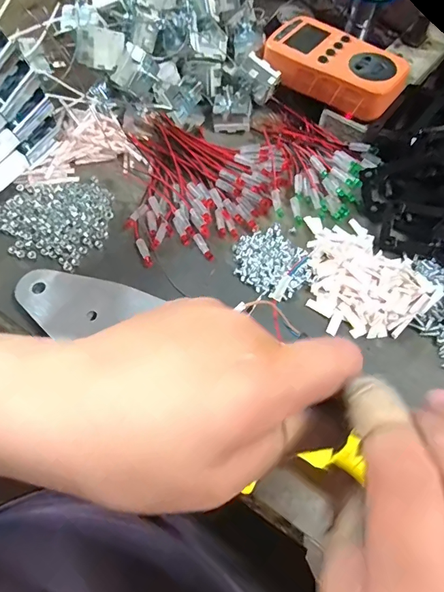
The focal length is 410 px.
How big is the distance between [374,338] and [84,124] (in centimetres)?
32.7

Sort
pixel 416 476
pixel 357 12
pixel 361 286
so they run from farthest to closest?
pixel 357 12
pixel 361 286
pixel 416 476

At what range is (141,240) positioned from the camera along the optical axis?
0.352m

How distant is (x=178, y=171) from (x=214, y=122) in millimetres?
78

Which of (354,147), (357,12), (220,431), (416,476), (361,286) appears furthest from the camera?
(357,12)

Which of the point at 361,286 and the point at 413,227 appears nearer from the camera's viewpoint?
the point at 361,286

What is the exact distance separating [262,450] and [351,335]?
7.91 inches

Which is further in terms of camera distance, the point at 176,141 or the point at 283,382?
the point at 176,141

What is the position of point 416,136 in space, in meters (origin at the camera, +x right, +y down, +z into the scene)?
(0.172, -0.141, 0.366)

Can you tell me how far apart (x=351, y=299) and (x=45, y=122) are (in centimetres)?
30.6

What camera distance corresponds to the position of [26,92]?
33.9cm

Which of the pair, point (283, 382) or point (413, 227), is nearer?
point (283, 382)

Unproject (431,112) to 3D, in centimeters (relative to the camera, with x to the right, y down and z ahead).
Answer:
(19.2, -16.8, 38.1)

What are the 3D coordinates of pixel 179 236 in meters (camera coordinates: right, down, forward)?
(-0.037, -0.051, 0.357)

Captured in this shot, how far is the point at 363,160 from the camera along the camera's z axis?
1.299ft

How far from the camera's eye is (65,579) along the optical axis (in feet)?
0.826

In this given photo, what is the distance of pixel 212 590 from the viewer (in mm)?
280

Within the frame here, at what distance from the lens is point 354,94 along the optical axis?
0.381 meters

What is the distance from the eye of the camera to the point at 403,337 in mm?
328

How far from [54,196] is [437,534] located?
360 millimetres

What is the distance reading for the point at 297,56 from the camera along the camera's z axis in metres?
0.395

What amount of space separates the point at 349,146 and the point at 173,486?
1.212 ft

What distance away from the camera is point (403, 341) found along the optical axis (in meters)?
0.327
